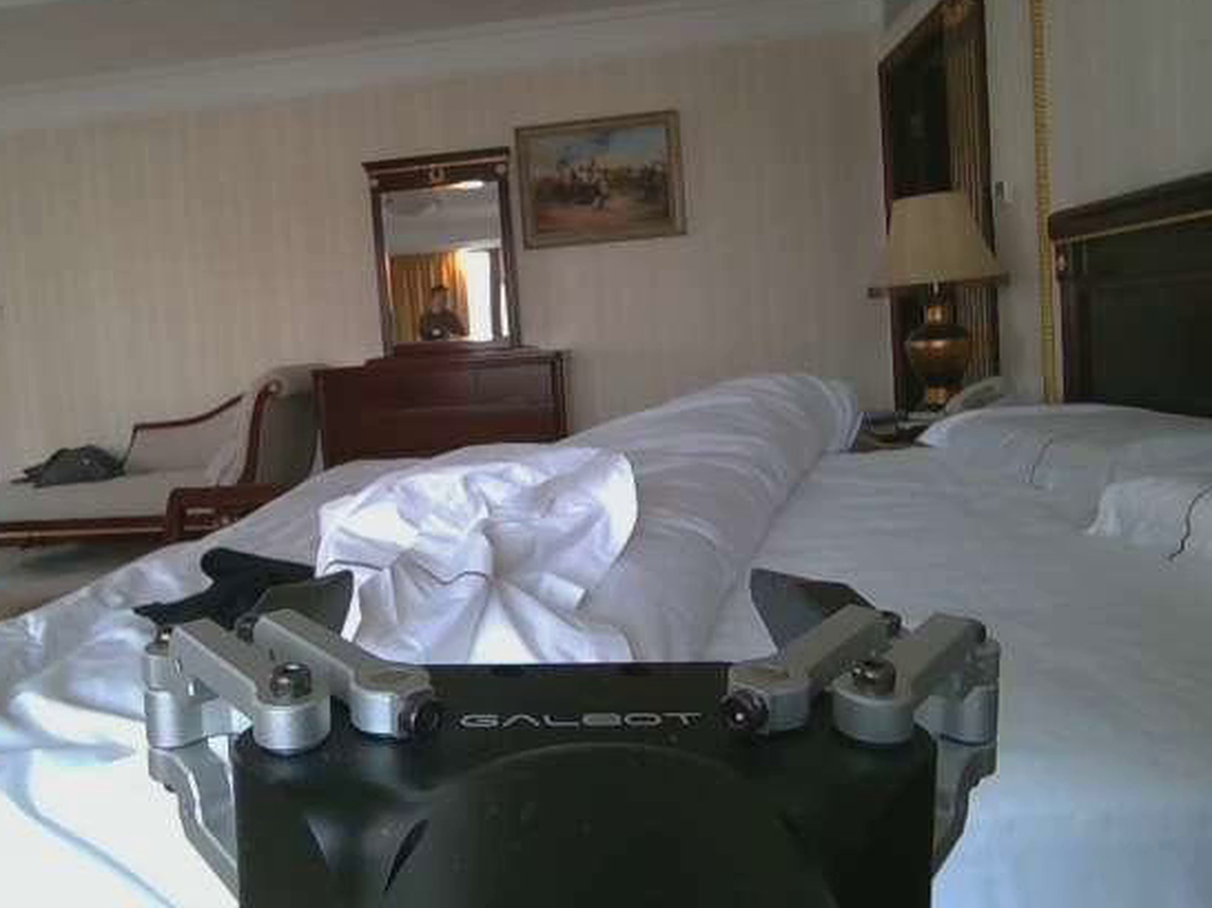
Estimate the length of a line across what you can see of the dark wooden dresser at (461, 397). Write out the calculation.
Physical span ≈ 114.2 cm
Endpoints: (320, 413), (564, 386)
Span in the image = √((564 - 320)² + (413 - 386)²) = 245 px
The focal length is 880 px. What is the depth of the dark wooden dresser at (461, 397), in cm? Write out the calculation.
Distance = focal length × physical span / span in the image = 880 × 114.2 / 245 = 410.2 cm
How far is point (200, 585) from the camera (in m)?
1.318
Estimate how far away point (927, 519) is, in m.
1.594
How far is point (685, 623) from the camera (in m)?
0.950
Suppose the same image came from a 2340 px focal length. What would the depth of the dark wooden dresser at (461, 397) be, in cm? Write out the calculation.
Distance = focal length × physical span / span in the image = 2340 × 114.2 / 245 = 1090.7 cm
